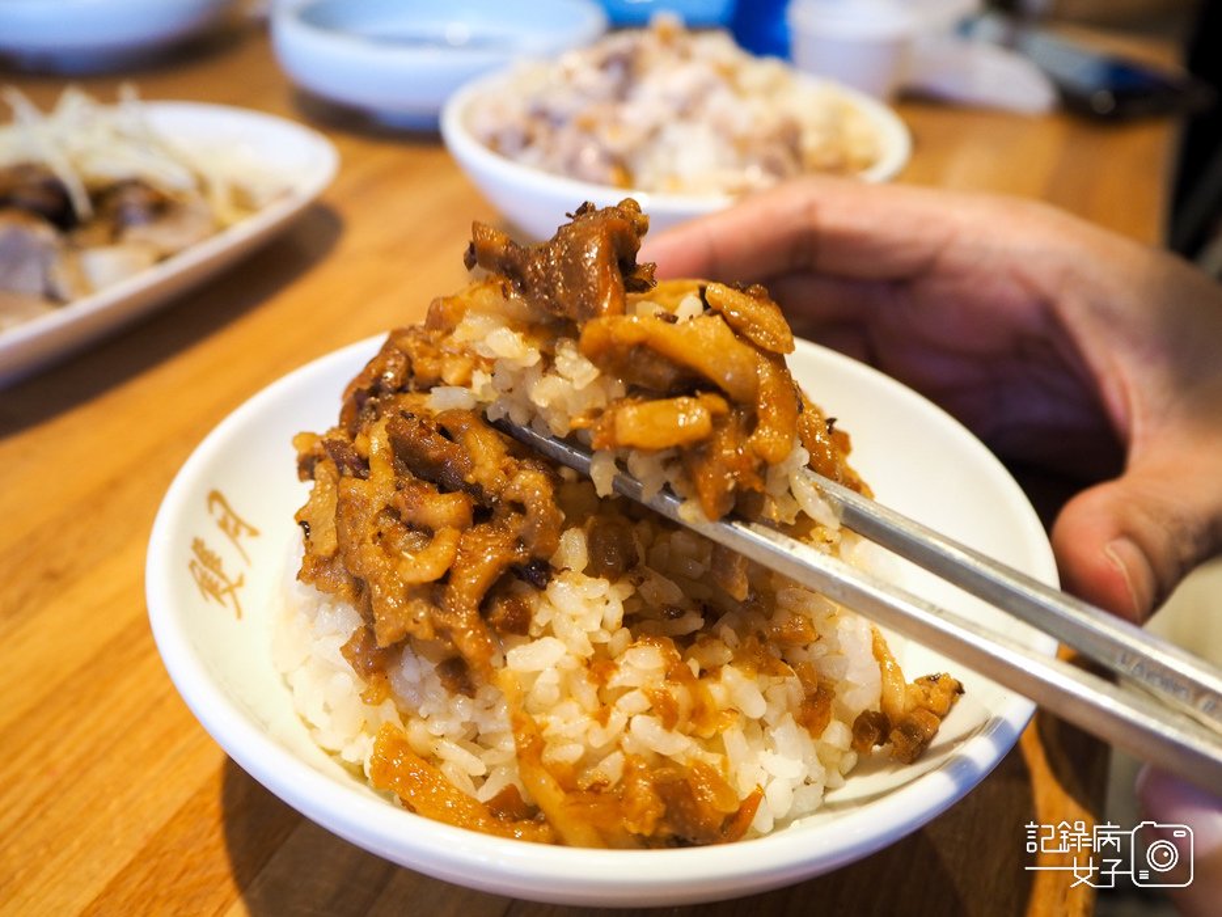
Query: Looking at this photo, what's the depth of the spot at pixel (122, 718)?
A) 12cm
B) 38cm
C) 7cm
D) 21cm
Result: D
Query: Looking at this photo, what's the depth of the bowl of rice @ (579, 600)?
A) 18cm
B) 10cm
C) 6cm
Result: A
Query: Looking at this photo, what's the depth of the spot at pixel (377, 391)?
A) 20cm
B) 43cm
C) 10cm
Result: A
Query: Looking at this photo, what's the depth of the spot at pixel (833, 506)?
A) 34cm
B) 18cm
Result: B
